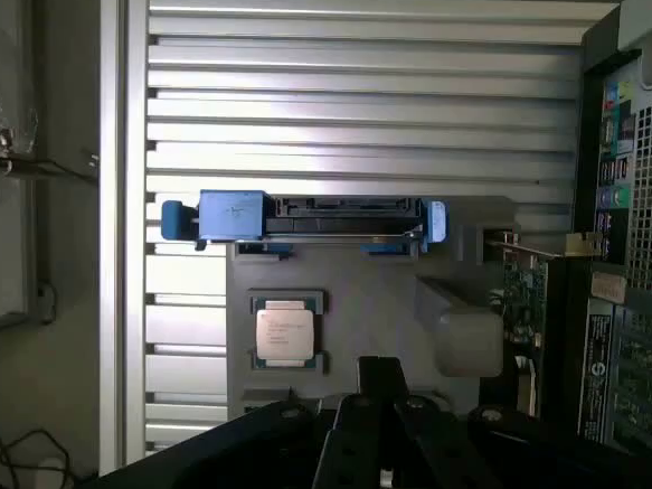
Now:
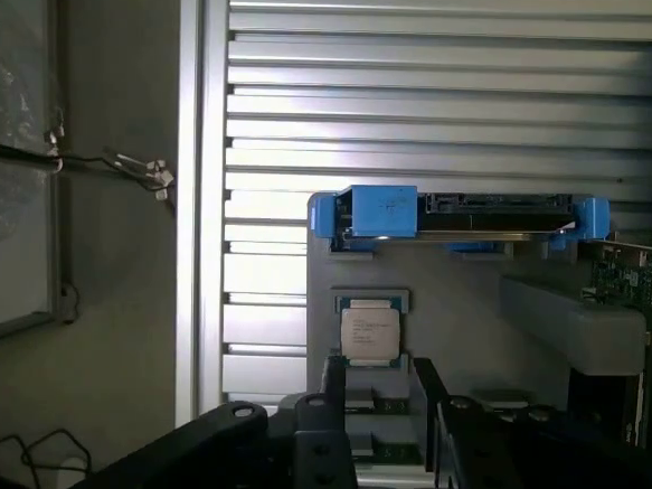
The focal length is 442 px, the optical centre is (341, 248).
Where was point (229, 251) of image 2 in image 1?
[153, 252]
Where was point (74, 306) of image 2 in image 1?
[52, 306]
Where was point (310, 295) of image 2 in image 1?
[228, 296]
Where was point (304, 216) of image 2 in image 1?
hidden
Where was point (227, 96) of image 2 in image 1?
[148, 100]
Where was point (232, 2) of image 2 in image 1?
[151, 7]
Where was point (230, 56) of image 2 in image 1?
[151, 60]
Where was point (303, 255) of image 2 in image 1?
[223, 257]
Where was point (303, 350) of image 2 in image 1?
[223, 350]
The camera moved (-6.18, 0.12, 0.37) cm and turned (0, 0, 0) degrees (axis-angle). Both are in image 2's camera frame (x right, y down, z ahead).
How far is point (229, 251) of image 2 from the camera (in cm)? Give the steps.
Same point in image 1: (153, 252)
Lens distortion: small
Corrected for the turn = (153, 252) rotated by (0, 0, 0) degrees = (153, 252)
Parallax in x = 153 − 229 = -76 px
Pixels from centre = 153 − 341 = -188 px
Depth = (focal length × move right − pixels from centre × move ahead) ÷ parallax = (442 × (-6.18) − (-188) × 0.37) ÷ (-76) = (-2731.56 − (-69.56)) ÷ (-76) = -2662 ÷ (-76) = 35.0 cm
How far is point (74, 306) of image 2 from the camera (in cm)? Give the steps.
Same point in image 1: (52, 306)
Lens distortion: small
Corrected for the turn = (52, 306) rotated by (0, 0, 0) degrees = (52, 306)
Parallax in x = 52 − 74 = -22 px
Pixels from centre = 52 − 341 = -289 px
Depth = (focal length × move right − pixels from centre × move ahead) ÷ parallax = (442 × (-6.18) − (-289) × 0.37) ÷ (-22) = (-2731.56 − (-106.93)) ÷ (-22) = -2624.63 ÷ (-22) = 119.3 cm
